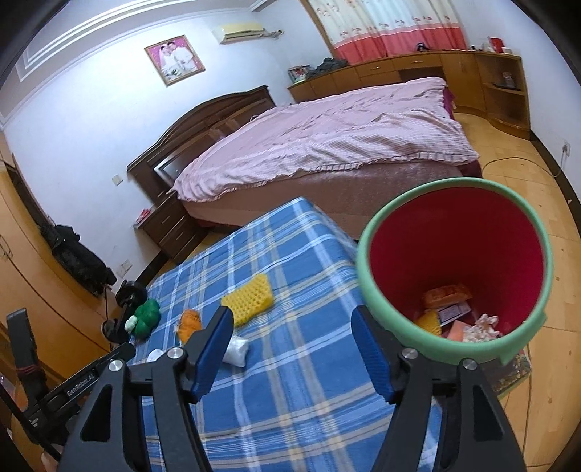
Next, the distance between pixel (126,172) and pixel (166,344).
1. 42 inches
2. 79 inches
2. 79 inches
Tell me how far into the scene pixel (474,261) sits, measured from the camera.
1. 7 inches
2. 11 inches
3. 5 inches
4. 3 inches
2. 11 inches
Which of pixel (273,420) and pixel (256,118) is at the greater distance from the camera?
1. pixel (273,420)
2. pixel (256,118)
2. pixel (256,118)
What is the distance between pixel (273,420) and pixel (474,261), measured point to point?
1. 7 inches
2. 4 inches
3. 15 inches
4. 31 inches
3. 15 inches
